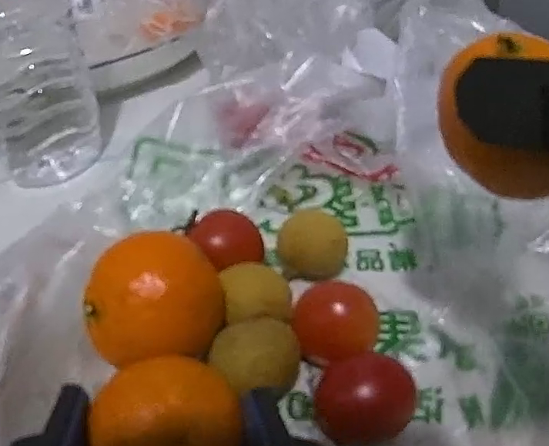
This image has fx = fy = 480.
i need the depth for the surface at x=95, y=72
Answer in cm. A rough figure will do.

29 cm

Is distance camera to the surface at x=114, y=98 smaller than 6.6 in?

no

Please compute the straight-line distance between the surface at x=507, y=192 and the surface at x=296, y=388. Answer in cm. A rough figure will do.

8 cm

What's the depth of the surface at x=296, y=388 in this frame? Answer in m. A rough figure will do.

0.14 m

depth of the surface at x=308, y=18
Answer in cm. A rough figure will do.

21 cm

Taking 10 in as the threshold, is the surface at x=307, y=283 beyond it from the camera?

no

